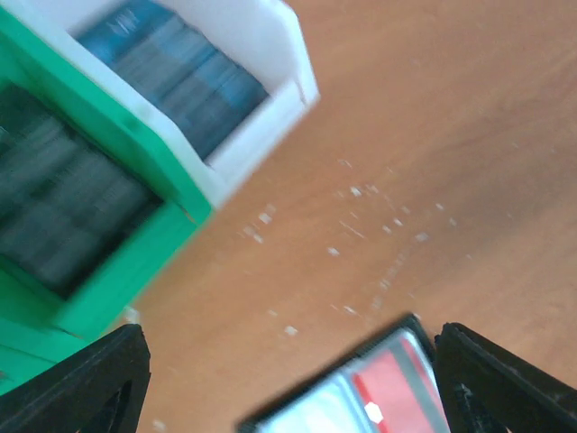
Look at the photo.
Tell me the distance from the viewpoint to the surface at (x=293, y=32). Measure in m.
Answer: Roughly 0.228 m from the viewpoint.
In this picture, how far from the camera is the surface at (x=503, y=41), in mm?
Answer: About 375 mm from the camera.
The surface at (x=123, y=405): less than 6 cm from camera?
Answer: No.
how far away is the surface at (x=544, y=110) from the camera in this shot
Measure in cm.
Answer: The depth is 36.6 cm.
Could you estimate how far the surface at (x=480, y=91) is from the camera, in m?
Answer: 0.351 m from the camera.
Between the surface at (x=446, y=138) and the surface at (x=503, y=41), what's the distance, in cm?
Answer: About 15.0 cm apart.
